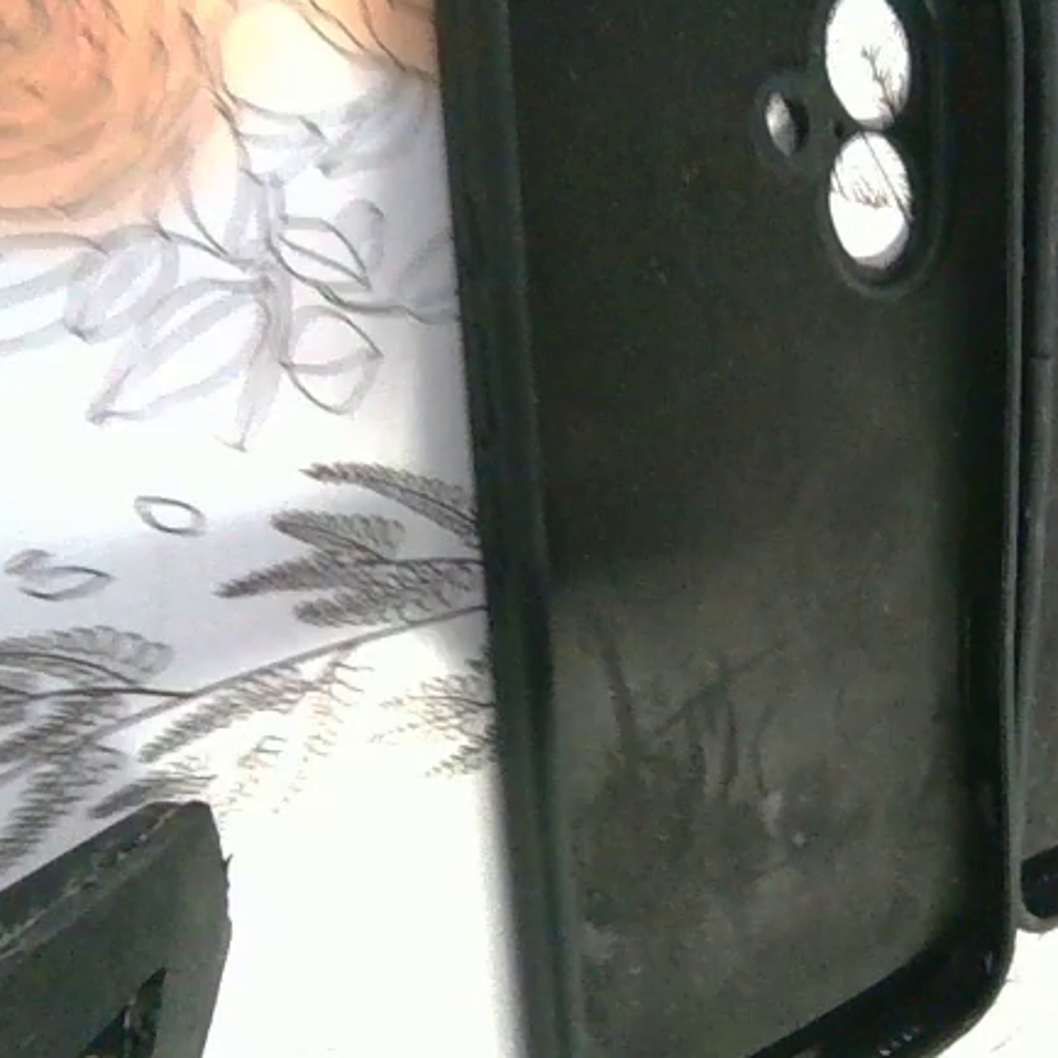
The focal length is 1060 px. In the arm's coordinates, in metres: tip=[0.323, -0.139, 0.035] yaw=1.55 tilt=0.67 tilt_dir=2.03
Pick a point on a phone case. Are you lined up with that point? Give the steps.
Phone case: at (748, 397)
Going straight down, the gripper lands at: (537, 778)
Offset right in the picture ≈ 0.031 m
Offset up in the picture ≈ 0.040 m
Picture right, in the arm's axes = (cos(yaw), sin(yaw)) = (cos(1.55), sin(1.55)) = (0.021, 1.000)
Picture up, in the arm's axes = (-sin(yaw), cos(yaw)) = (-1.000, 0.021)
Move = offset right × picture right + offset up × picture up = 0.031 × (0.021, 1.000) + 0.040 × (-1.000, 0.021) = (-0.039, 0.032) m
New position = tip + move = (0.323, -0.139) + (-0.039, 0.032) = (0.284, -0.107) m
Distance to move = √((-0.039)² + 0.032²) = 0.050 m
Lined up (within 0.02 m)? 0.050 ≥ 0.02, so no
